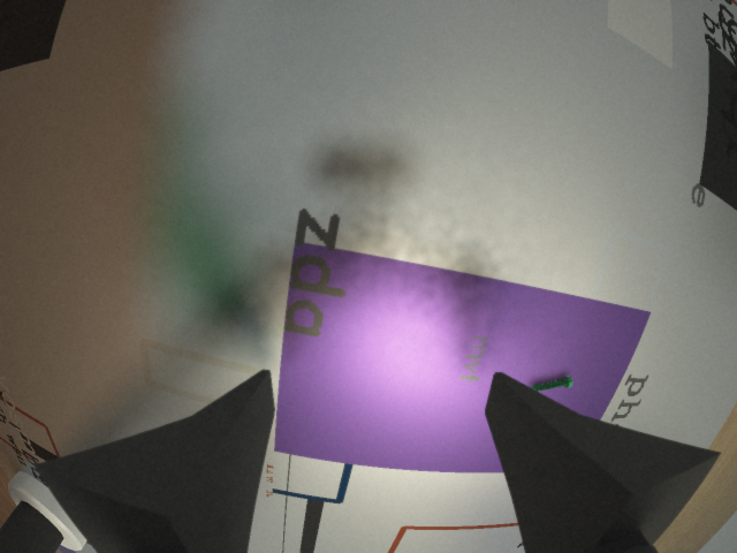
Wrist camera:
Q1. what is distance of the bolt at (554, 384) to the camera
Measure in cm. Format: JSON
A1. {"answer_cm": 12.5}

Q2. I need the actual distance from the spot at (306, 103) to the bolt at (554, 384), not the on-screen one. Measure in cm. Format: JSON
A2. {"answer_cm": 13.9}

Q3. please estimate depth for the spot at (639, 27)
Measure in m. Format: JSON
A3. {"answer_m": 0.084}

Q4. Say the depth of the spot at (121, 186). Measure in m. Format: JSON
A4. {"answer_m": 0.102}

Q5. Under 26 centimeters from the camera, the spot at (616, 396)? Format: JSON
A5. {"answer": true}

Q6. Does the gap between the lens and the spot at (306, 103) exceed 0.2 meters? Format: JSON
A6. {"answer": false}

